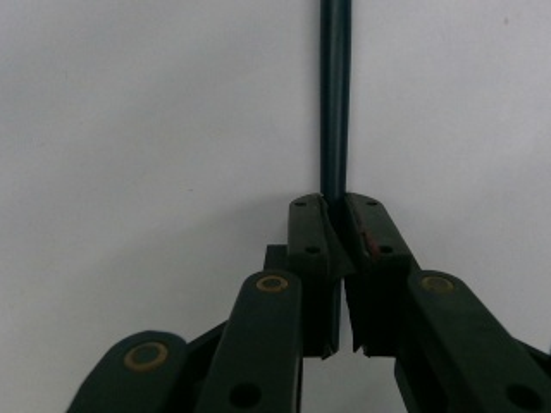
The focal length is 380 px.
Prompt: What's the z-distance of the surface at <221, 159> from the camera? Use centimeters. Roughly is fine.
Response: 10 centimeters

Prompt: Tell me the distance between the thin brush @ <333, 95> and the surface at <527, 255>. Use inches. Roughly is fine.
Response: 3 inches

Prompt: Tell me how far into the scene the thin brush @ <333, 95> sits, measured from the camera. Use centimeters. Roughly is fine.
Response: 10 centimeters

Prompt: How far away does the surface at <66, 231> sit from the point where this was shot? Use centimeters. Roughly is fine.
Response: 11 centimeters

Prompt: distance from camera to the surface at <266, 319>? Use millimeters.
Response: 61 millimeters

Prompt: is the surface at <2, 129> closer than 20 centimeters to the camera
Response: Yes

